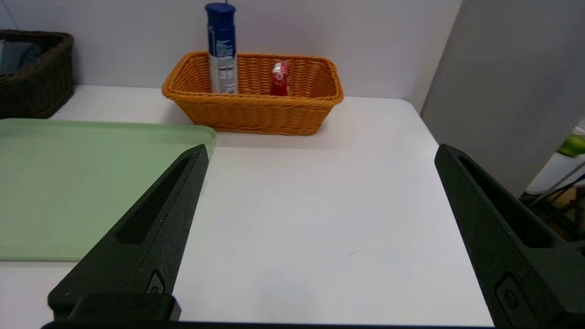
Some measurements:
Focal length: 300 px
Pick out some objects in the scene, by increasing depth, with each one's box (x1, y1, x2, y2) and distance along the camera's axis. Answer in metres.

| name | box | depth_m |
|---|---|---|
| green object | [0, 119, 215, 261] | 0.408 |
| dark brown wicker basket | [0, 30, 74, 119] | 0.498 |
| blue spray can | [205, 3, 238, 94] | 0.504 |
| orange wicker basket | [162, 52, 343, 135] | 0.610 |

